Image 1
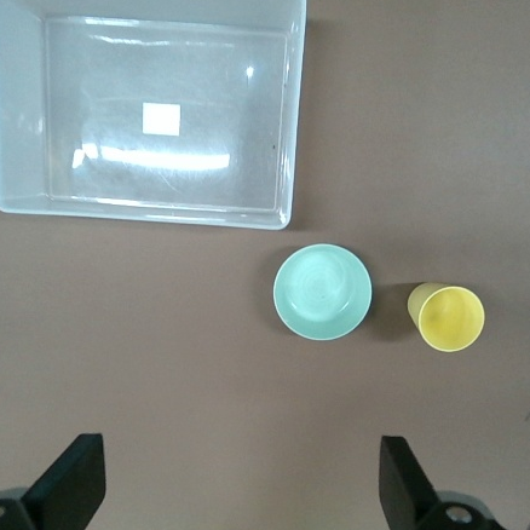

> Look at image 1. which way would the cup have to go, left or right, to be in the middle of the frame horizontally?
Left
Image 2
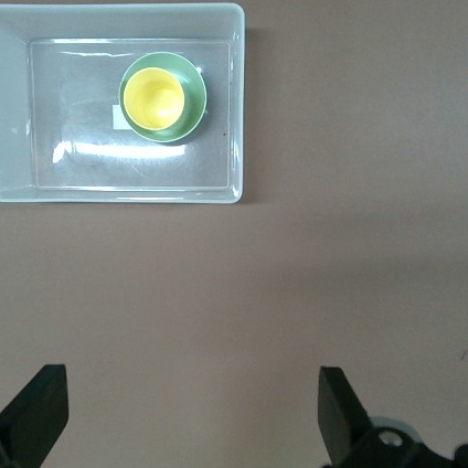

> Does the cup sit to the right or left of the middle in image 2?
Left
